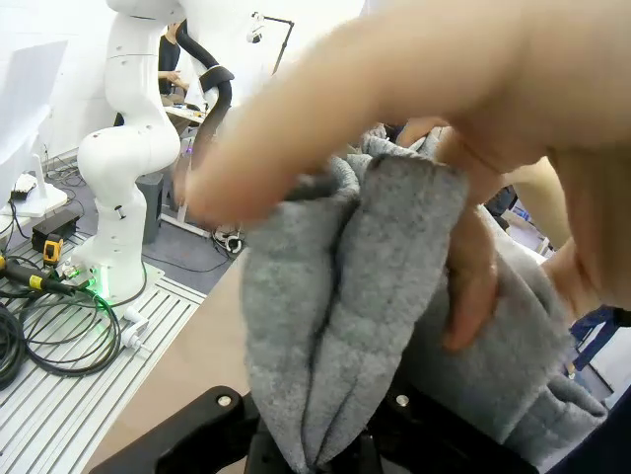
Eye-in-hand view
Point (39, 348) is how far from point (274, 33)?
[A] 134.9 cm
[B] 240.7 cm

[B]

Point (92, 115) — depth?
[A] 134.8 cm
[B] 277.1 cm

[B]

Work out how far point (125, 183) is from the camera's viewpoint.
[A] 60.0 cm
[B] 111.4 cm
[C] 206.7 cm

[A]

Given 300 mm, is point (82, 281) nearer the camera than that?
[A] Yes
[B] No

[B]

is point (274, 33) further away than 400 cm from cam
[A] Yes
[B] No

[B]

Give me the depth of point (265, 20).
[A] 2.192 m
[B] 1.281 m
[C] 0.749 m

[A]

